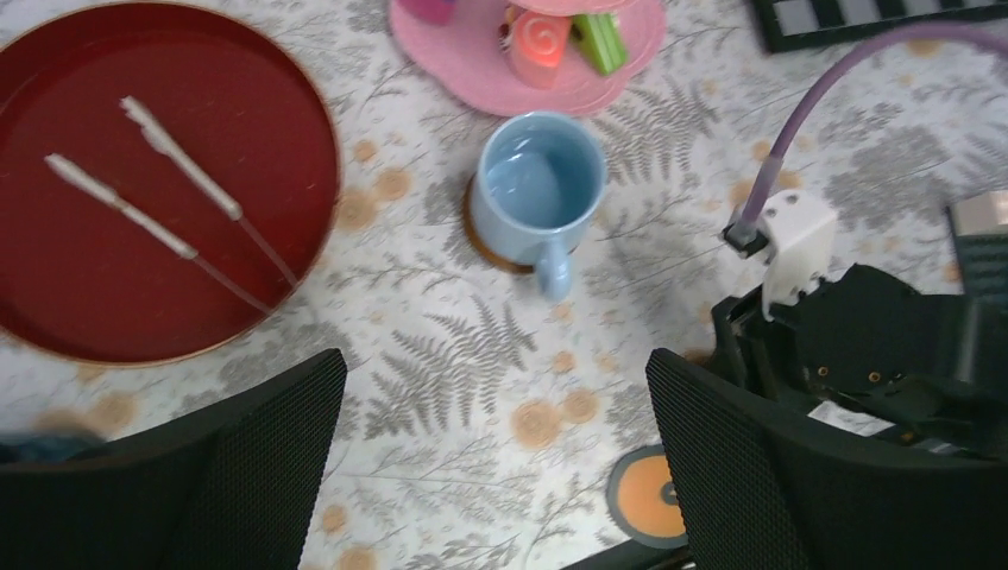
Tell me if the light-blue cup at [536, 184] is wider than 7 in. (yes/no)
no
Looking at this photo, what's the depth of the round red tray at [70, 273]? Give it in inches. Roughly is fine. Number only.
16
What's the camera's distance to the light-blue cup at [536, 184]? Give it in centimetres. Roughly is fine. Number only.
44
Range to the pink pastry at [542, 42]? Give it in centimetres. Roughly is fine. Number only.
44
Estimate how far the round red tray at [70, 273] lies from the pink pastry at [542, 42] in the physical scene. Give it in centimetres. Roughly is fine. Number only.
43
